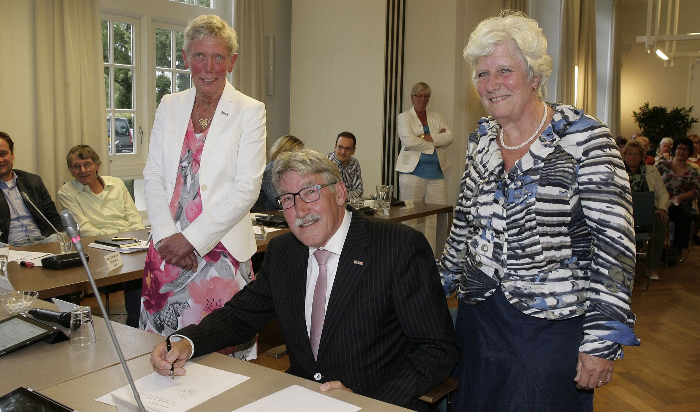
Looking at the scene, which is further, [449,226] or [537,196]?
[449,226]

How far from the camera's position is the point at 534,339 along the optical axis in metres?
1.61

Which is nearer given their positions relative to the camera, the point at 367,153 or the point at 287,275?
the point at 287,275

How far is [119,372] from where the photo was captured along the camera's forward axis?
1515 mm

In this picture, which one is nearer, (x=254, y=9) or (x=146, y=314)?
(x=146, y=314)

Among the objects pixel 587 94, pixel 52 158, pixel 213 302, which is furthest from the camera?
pixel 587 94

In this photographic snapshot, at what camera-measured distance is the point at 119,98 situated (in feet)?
20.1

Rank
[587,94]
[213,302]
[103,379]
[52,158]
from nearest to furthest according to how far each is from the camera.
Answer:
[103,379] → [213,302] → [52,158] → [587,94]

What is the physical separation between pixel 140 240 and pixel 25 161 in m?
2.71

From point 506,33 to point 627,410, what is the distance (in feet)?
7.72

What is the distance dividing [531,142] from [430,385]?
75 centimetres

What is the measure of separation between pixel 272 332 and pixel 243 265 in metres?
2.06

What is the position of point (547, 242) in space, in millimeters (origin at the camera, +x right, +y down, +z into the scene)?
(534, 98, 1573)

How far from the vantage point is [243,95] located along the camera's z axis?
2.33m

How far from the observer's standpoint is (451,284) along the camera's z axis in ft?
6.27

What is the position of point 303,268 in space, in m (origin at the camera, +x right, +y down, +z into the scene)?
(-0.14, 0.19, 1.79)

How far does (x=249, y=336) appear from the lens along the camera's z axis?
186 cm

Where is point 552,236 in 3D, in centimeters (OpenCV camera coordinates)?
(55, 8, 158)

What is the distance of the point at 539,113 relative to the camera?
170cm

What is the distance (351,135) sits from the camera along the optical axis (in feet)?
18.6

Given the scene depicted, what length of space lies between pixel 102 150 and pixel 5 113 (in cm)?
86

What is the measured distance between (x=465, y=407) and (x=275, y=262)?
734mm

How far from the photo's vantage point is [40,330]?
5.59 ft
